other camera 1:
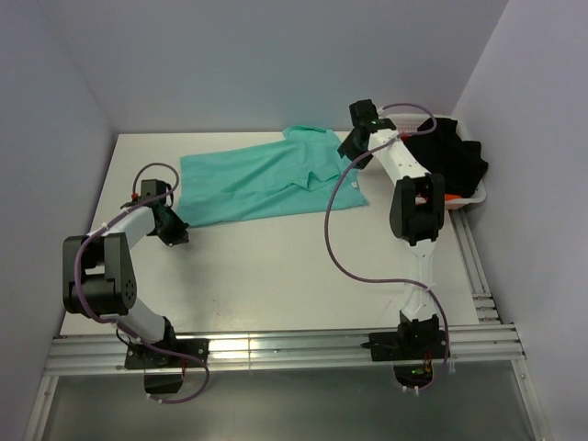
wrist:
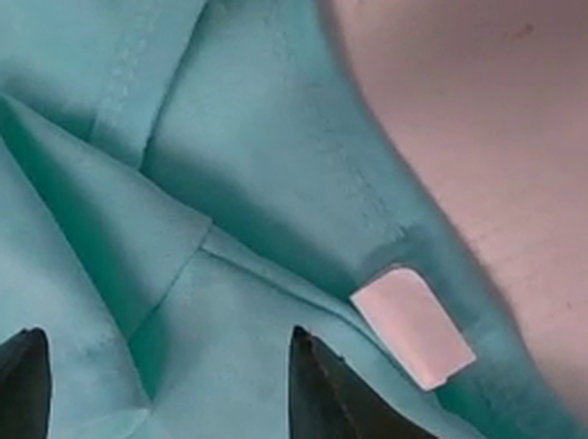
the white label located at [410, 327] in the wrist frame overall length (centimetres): 2.6
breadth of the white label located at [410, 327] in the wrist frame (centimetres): 1.4
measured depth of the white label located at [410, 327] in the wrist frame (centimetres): 19.2
